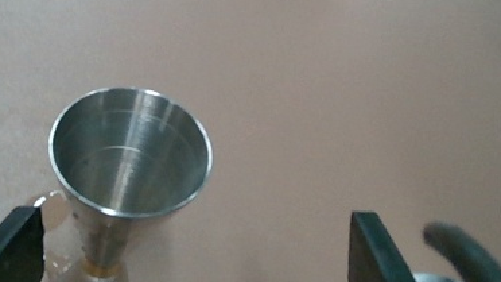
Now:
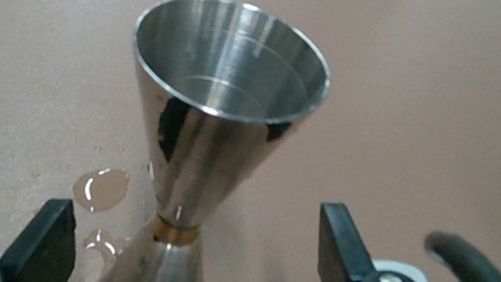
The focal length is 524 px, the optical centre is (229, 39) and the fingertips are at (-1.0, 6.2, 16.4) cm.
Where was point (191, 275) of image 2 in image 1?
out of view
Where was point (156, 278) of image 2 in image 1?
out of view
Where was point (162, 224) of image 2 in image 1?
[89, 264]
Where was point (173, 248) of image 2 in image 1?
[100, 281]
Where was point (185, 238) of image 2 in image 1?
[109, 273]
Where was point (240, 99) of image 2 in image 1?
[149, 164]
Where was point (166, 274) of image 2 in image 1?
out of view
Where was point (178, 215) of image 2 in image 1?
[102, 259]
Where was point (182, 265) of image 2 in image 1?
out of view
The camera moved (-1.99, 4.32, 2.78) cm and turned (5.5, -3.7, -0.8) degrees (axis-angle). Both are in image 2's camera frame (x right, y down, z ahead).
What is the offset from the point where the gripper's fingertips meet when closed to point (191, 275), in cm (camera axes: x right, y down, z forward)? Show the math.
Same point in image 1: out of view, so can't triangulate
Depth by eye: about 17.1 cm
Right of the camera = (x - centre x) * depth / focal length = (191 - 229) * 17.1 / 524 = -1.2 cm
Down from the camera = (y - centre y) * depth / focal length = (275 - 39) * 17.1 / 524 = 7.7 cm
From the fingertips = (right, down, depth) - fingertips = (-1.2, 7.7, 17.1) - (-1.0, 6.2, 16.4) = (-0.2, 1.5, 0.7) cm
Would the fingertips close on that exact spot? maybe
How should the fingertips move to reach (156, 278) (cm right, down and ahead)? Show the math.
Same point in image 1: out of view, so can't triangulate
Depth by eye: about 16.6 cm
Right of the camera = (x - centre x) * depth / focal length = (156 - 229) * 16.6 / 524 = -2.3 cm
Down from the camera = (y - centre y) * depth / focal length = (278 - 39) * 16.6 / 524 = 7.6 cm
From the fingertips = (right, down, depth) - fingertips = (-2.3, 7.6, 16.6) - (-1.0, 6.2, 16.4) = (-1.3, 1.4, 0.2) cm
Would the fingertips close on that exact spot? maybe
